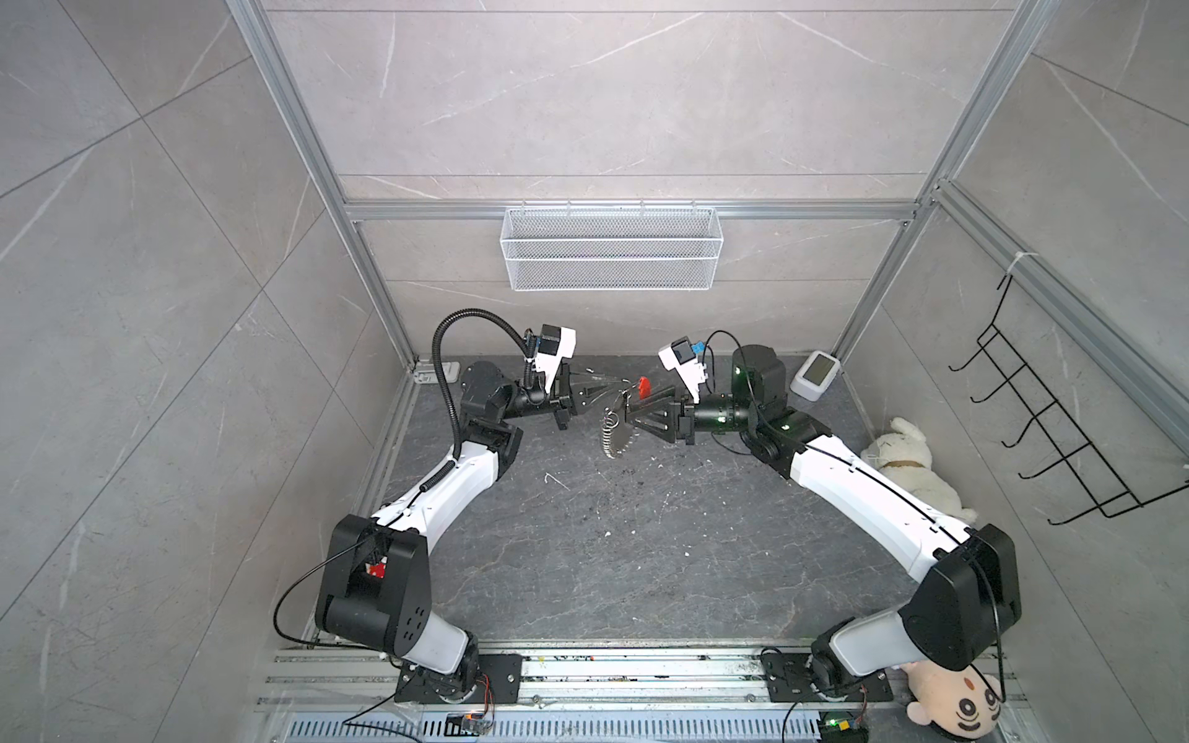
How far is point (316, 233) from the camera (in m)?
0.855
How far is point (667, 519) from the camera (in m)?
0.939
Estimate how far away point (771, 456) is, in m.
0.581
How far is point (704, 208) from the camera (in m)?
0.923
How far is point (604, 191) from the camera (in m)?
0.923
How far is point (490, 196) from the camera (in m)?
0.928
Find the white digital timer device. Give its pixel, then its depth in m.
(811, 382), 1.127 m
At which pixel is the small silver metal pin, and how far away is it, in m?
(547, 474), 1.002 m
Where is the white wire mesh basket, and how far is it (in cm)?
(539, 254), 96.3 cm
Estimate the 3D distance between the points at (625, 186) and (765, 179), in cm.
28.2
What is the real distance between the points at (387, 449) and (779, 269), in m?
1.031
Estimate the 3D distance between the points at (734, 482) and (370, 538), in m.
0.744
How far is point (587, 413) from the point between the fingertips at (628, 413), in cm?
6.6
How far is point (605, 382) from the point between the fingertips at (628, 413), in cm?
7.6
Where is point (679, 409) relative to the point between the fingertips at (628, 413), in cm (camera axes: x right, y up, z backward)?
6.8, 0.8, 6.2
